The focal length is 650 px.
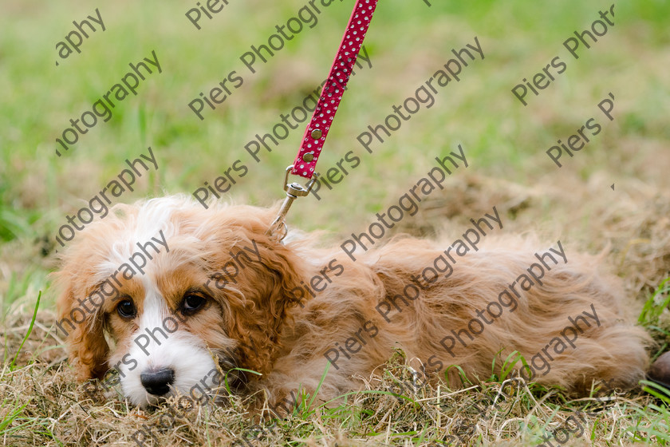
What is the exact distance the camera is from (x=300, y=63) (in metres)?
10.1

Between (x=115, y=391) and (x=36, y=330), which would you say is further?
(x=36, y=330)

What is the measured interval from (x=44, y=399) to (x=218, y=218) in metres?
1.43

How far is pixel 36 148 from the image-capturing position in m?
7.59

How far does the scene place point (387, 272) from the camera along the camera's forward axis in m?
4.04

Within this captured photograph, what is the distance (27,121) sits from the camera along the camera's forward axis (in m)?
8.25

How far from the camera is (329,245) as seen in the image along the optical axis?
4652 millimetres

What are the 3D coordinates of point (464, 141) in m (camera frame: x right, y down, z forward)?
(1.61, -1.02, 8.12)

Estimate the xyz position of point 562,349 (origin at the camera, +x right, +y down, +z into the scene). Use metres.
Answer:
(1.44, 0.79, 4.12)

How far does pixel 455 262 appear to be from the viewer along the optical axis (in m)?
4.18

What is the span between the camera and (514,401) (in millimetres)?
3688

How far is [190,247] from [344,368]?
1.11 metres

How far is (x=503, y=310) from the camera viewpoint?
409 cm

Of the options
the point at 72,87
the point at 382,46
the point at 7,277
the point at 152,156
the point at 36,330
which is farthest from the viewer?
the point at 382,46

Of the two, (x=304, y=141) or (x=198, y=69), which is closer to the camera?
(x=304, y=141)

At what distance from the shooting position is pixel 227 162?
25.4 ft

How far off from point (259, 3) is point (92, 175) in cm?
713

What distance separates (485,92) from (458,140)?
176 cm

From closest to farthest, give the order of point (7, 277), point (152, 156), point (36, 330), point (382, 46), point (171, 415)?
point (171, 415)
point (36, 330)
point (7, 277)
point (152, 156)
point (382, 46)

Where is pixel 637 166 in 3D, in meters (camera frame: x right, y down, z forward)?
(3.47, -0.65, 7.48)

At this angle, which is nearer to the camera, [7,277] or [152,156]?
[7,277]

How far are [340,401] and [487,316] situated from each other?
1.10 meters

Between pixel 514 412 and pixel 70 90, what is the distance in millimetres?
7806
